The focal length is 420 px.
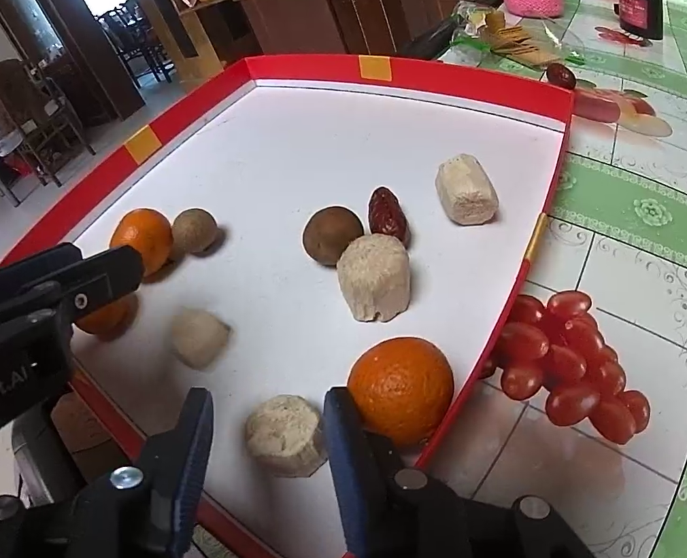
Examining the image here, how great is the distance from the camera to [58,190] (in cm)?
242.9

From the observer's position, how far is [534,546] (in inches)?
2.30

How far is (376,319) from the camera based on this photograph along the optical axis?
0.156 m

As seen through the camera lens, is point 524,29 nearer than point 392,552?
No

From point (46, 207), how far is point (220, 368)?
2937 millimetres

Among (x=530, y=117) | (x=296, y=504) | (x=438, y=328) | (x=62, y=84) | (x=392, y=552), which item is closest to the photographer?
(x=392, y=552)

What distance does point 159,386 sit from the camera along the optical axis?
0.154m

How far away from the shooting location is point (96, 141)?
2.884 meters

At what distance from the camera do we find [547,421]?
12.3 centimetres

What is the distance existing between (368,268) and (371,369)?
0.139 ft

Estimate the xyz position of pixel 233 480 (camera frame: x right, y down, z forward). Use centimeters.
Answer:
(-3.5, 6.8, 12.5)

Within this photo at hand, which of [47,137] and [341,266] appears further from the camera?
[47,137]

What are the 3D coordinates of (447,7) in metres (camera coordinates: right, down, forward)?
(0.387, -0.886, 1.148)

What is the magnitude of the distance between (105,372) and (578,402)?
19.2 centimetres

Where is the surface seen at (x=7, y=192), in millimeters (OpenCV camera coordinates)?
(-2690, -765, 2551)

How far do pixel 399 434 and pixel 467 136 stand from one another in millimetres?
177

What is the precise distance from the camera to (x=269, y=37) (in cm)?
145.1

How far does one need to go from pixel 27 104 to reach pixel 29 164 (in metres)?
0.570

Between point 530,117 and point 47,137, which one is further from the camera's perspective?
point 47,137

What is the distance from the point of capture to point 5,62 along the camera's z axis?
74.28 inches

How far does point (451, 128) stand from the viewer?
231mm

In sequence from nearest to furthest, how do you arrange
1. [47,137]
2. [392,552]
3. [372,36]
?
[392,552] < [372,36] < [47,137]

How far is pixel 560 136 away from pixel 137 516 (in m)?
0.256
